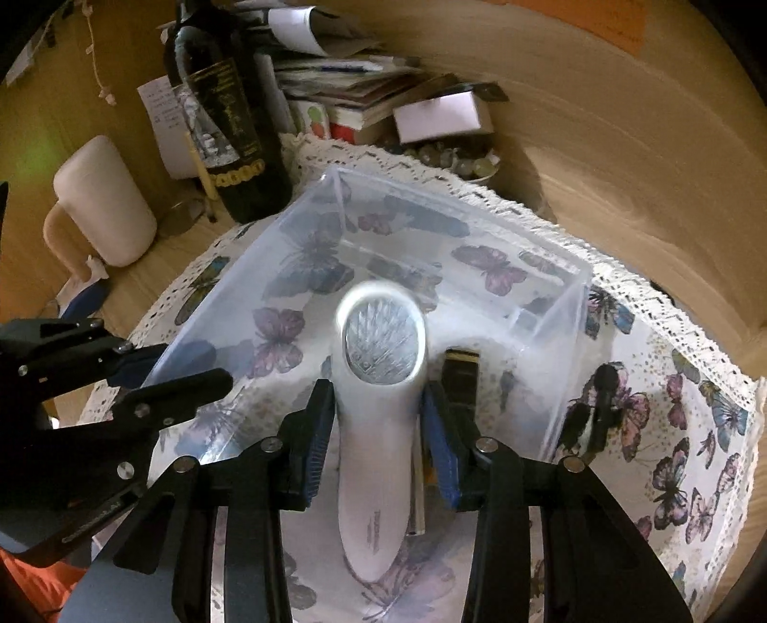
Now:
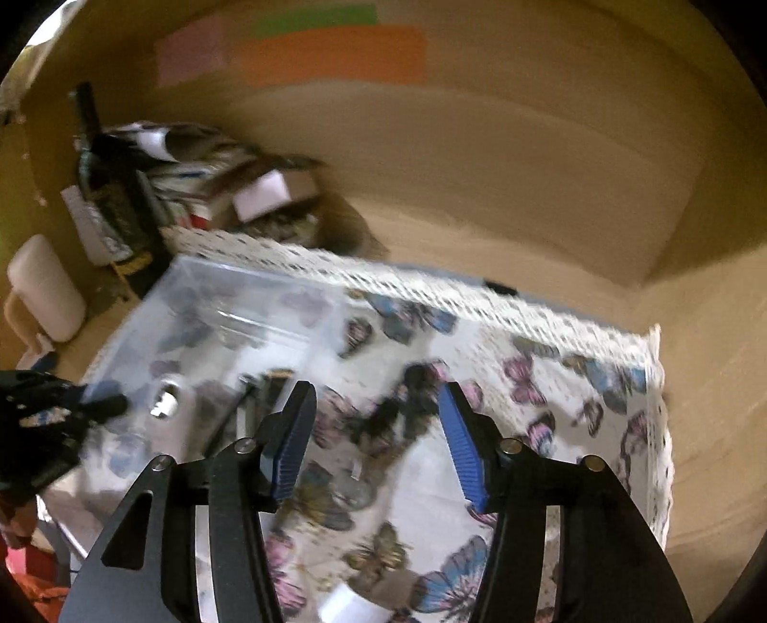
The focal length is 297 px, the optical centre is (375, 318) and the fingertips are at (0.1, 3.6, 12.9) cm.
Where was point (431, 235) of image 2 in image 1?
[608, 216]
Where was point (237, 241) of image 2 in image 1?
[398, 164]
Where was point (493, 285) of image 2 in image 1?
[659, 289]
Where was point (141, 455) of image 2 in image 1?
[226, 440]
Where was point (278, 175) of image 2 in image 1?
[467, 93]
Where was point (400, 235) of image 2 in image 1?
[576, 206]
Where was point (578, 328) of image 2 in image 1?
[716, 355]
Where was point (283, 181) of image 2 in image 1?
[472, 102]
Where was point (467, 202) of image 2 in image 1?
[648, 189]
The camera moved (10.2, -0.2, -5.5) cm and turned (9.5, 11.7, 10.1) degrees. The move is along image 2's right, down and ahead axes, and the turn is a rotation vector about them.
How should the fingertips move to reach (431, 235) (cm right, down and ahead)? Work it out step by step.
Match in image 1: (608, 216)
Lens distortion: too large to triangulate
Depth by eye ≈ 33.5 cm
Right of the camera ≈ 6.6 cm
Down from the camera ≈ -9.7 cm
From the fingertips = (right, down, depth) − fingertips = (6.6, -9.7, 33.5) − (0.1, 3.6, 12.9) = (6.5, -13.3, 20.6) cm
Between the fingers? no
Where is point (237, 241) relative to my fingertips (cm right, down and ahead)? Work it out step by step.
Match in image 1: (398, 164)
Lens distortion: too large to triangulate
Depth by eye ≈ 28.7 cm
Right of the camera ≈ -14.9 cm
Down from the camera ≈ -8.3 cm
From the fingertips = (right, down, depth) − fingertips = (-14.9, -8.3, 28.7) − (0.1, 3.6, 12.9) = (-15.0, -11.9, 15.8) cm
Between the fingers? no
